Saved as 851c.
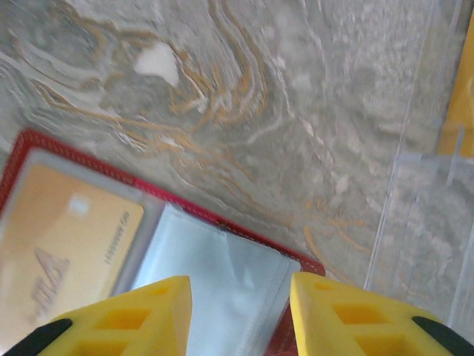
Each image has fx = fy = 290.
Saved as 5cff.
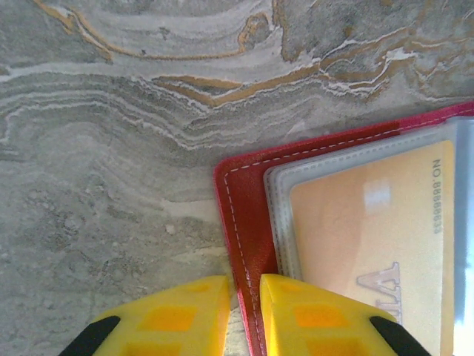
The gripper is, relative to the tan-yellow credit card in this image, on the left.
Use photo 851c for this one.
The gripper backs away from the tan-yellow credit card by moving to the right.
